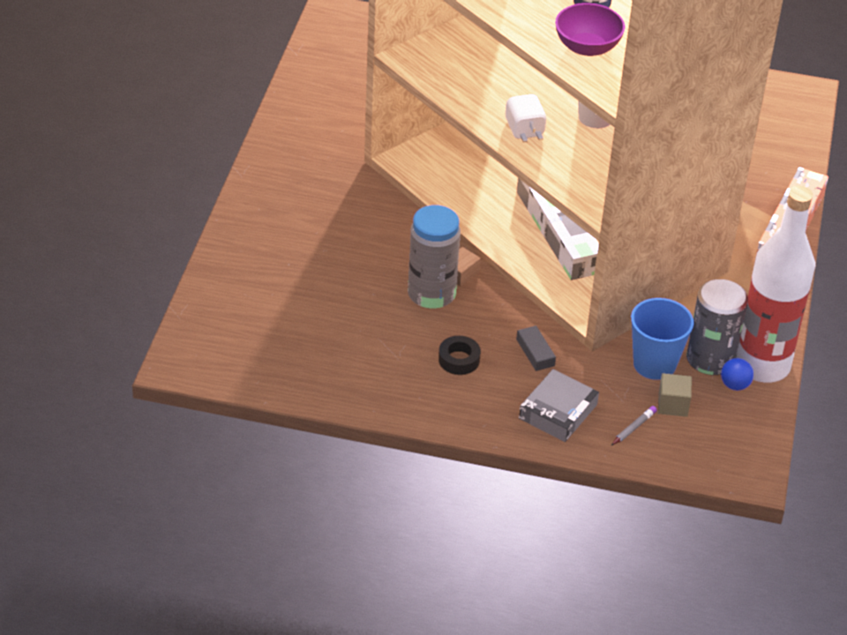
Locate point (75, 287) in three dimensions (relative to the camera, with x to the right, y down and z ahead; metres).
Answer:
(-0.640, -0.054, 3.773)

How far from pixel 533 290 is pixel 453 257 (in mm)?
137

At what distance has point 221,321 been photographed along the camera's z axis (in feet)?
9.135

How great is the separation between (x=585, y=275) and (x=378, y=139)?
38.5 cm

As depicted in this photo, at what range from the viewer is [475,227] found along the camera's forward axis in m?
2.916

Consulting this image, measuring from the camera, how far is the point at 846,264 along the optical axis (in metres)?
3.909

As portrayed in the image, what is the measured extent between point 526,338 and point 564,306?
85 mm

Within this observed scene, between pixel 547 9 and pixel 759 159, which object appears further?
pixel 759 159

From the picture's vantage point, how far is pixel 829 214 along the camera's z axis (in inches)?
157.86

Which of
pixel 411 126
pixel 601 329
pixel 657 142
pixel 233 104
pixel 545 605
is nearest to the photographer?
pixel 657 142

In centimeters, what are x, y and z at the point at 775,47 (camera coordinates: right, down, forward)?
(75.3, -57.9, 439.5)

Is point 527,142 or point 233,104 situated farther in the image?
point 233,104

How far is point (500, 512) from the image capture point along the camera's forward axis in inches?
135.01

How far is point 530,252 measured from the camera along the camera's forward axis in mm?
2884

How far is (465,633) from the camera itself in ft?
10.654

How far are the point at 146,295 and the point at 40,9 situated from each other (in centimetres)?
92.6

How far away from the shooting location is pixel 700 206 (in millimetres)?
2736

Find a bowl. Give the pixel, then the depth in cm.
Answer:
(589, 28), 262.0 cm

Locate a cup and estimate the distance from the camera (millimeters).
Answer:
(659, 336), 2763 millimeters
